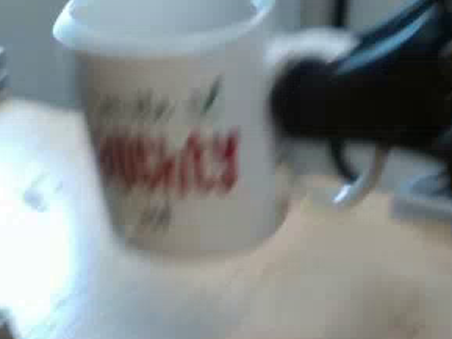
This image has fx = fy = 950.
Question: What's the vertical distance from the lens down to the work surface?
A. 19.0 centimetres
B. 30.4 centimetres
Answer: B.

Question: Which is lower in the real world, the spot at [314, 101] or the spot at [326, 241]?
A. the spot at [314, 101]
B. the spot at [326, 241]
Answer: B.

